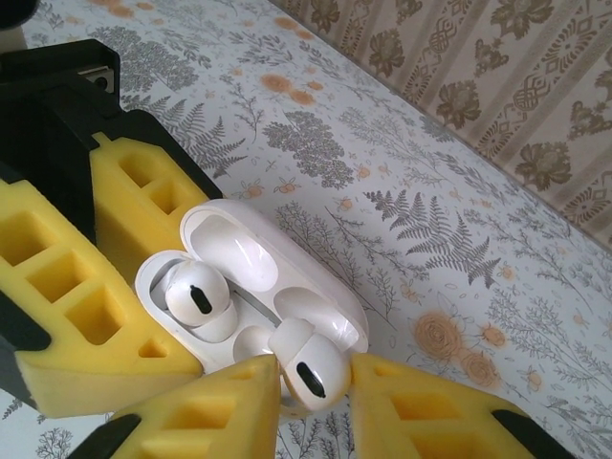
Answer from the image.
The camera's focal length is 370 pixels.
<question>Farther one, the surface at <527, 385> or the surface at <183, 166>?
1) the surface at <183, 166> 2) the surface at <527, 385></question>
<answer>2</answer>
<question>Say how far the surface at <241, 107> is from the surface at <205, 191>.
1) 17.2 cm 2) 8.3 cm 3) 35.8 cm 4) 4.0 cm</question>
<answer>3</answer>
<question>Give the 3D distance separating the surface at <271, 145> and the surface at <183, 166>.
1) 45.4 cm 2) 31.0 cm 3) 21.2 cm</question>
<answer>2</answer>
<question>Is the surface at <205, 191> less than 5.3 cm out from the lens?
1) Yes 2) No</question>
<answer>2</answer>
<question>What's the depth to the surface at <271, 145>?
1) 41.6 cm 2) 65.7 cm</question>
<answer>1</answer>
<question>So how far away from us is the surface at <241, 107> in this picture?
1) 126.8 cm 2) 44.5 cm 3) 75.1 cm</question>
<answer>2</answer>
